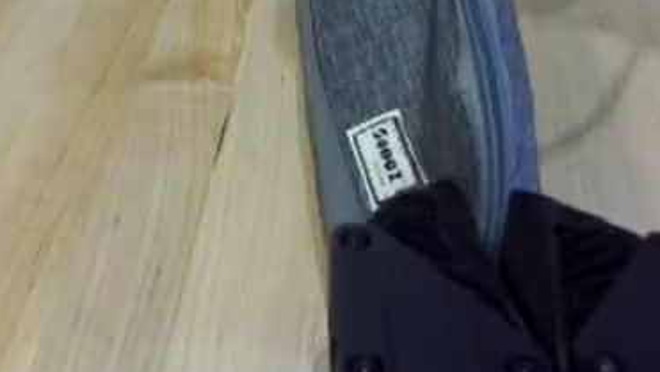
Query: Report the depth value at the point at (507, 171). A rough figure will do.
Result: 7 in
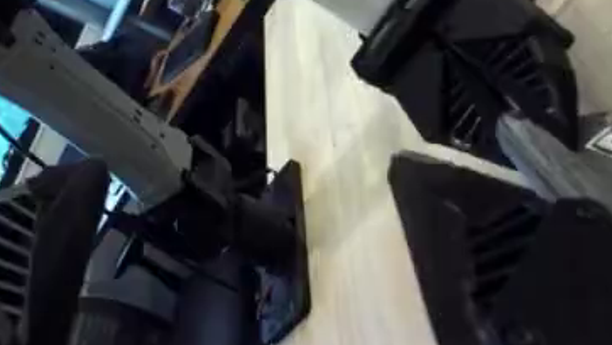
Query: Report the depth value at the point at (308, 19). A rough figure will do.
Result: 34 in
